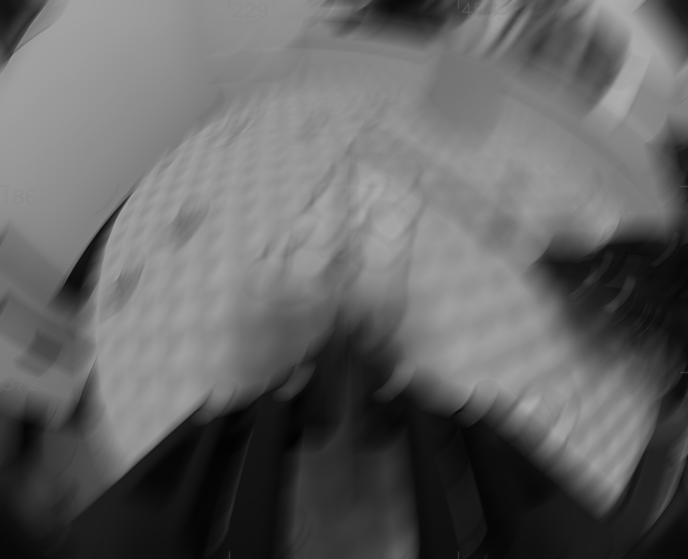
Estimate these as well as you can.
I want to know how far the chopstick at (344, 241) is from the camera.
15.9cm
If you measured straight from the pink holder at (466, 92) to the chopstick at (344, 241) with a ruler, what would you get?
19.0cm
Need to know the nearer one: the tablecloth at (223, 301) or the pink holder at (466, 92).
the tablecloth
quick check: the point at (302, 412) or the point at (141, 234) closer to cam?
the point at (302, 412)
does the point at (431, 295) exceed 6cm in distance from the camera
yes
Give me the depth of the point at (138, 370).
10.9cm
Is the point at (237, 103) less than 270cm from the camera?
yes
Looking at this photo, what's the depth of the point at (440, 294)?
14.3cm
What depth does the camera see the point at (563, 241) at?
16.9cm
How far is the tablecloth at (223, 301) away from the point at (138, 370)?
7.1cm
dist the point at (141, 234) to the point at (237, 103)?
141.4cm
